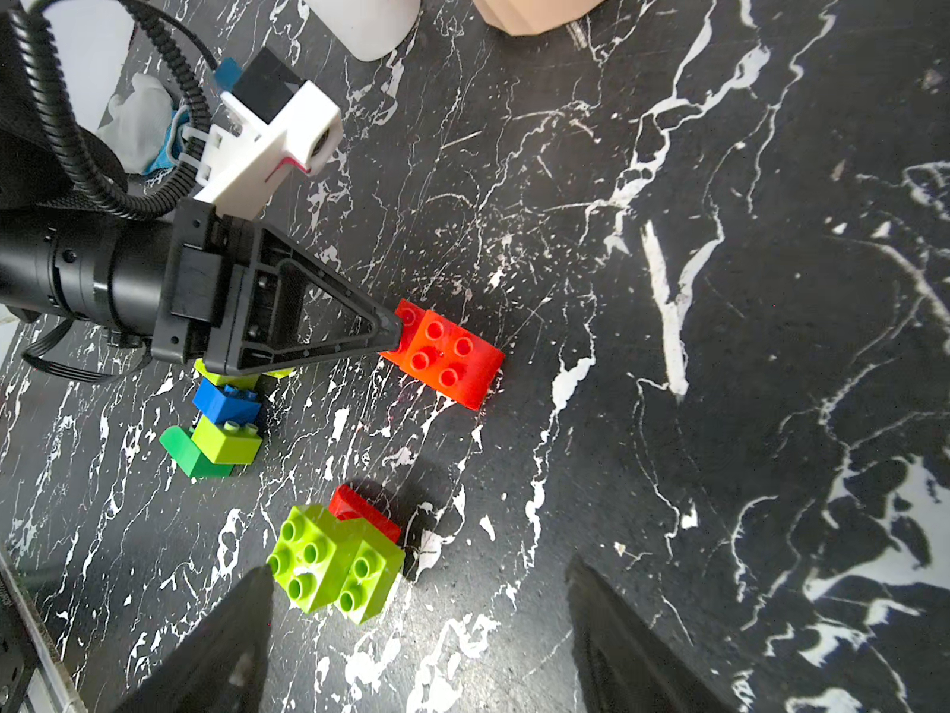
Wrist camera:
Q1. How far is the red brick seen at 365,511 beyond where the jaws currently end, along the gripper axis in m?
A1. Approximately 0.103 m

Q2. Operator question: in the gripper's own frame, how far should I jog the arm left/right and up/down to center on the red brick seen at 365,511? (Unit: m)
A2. Left: 0.033 m, down: 0.083 m

